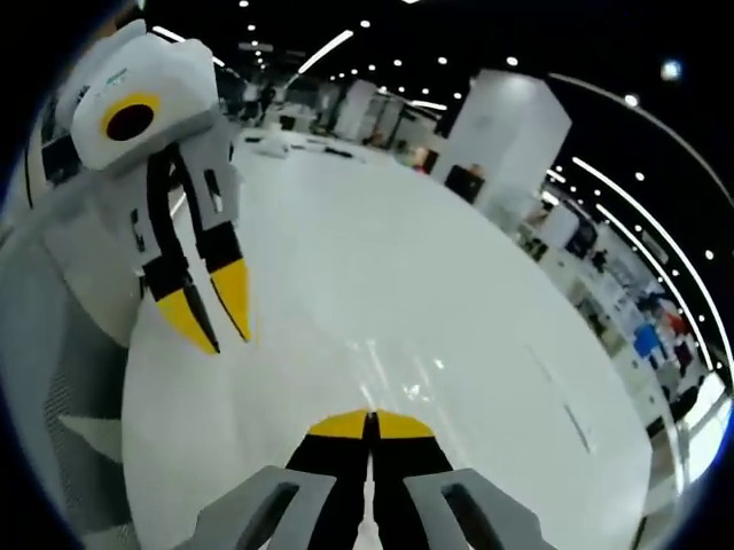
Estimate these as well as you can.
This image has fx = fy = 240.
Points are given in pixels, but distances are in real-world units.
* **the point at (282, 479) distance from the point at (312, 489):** 1 centimeter
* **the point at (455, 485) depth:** 5 centimeters
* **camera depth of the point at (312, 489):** 5 centimeters
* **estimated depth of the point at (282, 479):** 5 centimeters
